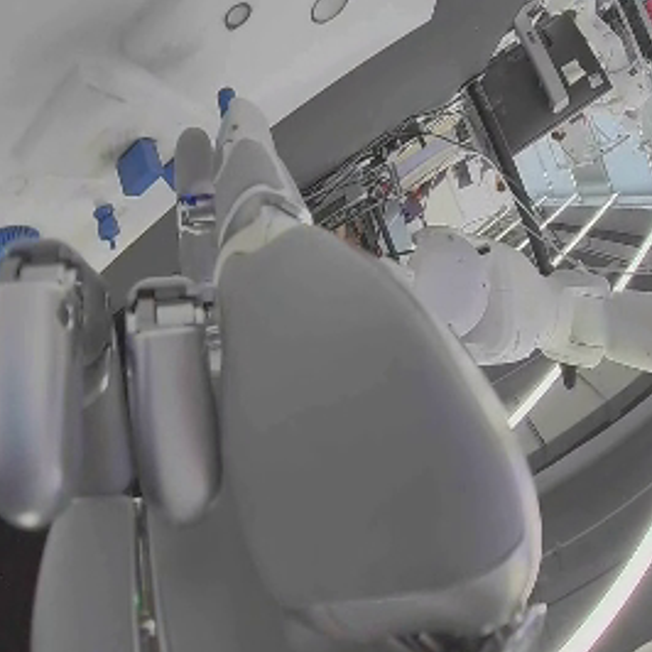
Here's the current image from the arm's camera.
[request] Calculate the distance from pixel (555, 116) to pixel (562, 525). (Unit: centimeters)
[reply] 305.8 cm
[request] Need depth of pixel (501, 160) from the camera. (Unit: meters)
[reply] 0.540 m
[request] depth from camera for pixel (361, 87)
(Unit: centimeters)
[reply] 28.6 cm
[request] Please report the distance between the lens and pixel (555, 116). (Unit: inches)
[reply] 39.0 in
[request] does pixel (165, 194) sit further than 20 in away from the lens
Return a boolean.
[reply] False
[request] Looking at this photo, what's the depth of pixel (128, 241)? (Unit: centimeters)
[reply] 29.3 cm
